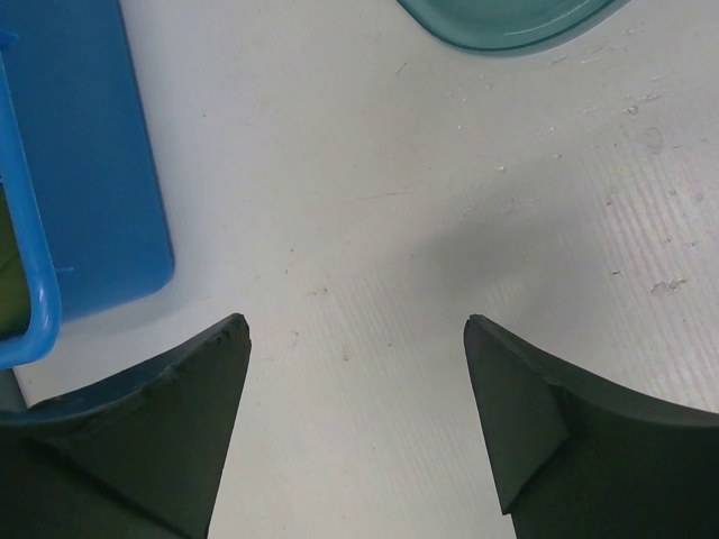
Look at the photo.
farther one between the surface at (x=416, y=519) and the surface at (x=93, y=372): the surface at (x=93, y=372)
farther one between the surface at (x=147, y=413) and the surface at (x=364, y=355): the surface at (x=364, y=355)
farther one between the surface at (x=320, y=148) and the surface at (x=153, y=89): the surface at (x=153, y=89)
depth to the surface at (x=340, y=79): 29.3 centimeters
